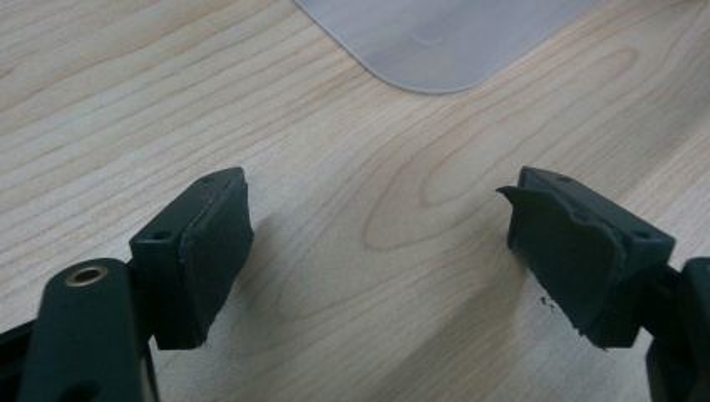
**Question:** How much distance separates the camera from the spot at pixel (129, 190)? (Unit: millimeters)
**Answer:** It's roughly 111 mm from the lens.

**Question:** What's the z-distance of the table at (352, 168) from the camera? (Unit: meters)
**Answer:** It's roughly 0.115 m from the lens.

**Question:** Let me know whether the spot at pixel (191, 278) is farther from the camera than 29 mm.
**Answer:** Yes.

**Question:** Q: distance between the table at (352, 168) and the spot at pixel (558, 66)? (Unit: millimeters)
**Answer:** I'd say 88 mm.

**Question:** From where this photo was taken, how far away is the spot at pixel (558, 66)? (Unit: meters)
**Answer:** Close to 0.133 m.

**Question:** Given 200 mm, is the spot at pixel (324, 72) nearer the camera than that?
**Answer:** Yes.

